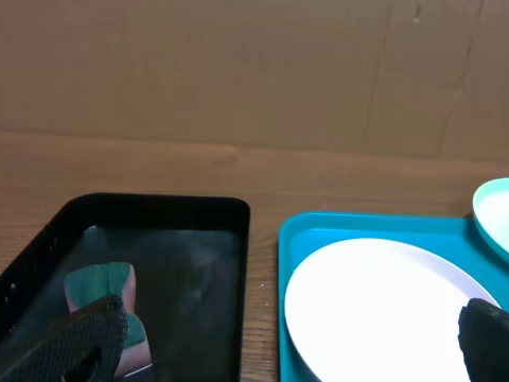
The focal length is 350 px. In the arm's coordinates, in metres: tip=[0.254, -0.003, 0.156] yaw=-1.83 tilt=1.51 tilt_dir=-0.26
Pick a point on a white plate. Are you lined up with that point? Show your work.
White plate: pixel (379, 295)
Where the gripper would land if it went straight down: below the picture
Gap right in the picture ≈ 0.094 m
Gap up in the picture ≈ 0.164 m
Picture right, in the arm's axes = (cos(yaw), sin(yaw)) = (cos(-1.83), sin(-1.83)) = (-0.256, -0.967)
Picture up, in the arm's axes = (-sin(yaw), cos(yaw)) = (0.967, -0.256)
Move = gap right × picture right + gap up × picture up = 0.094 × (-0.256, -0.967) + 0.164 × (0.967, -0.256) = (0.135, -0.133) m
New position = tip + move = (0.254, -0.003) + (0.135, -0.133) = (0.389, -0.136) m
Distance to move = √(0.135² + (-0.133)²) = 0.190 m
Lined up (within 0.02 m)? 0.190 ≥ 0.02, so no
